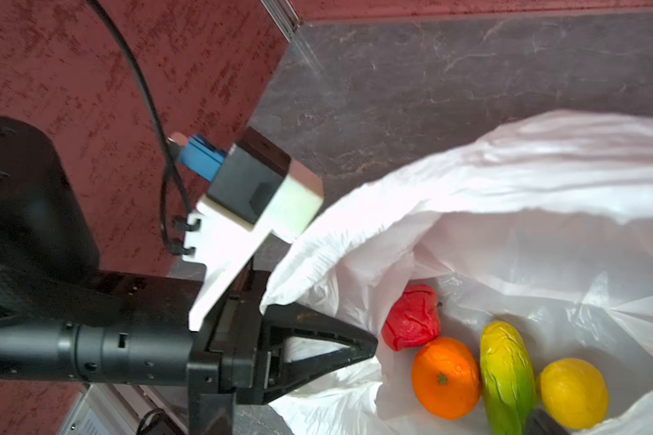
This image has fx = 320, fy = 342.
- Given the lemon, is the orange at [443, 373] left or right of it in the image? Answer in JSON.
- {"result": "left"}
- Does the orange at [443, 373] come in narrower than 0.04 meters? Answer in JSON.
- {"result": false}
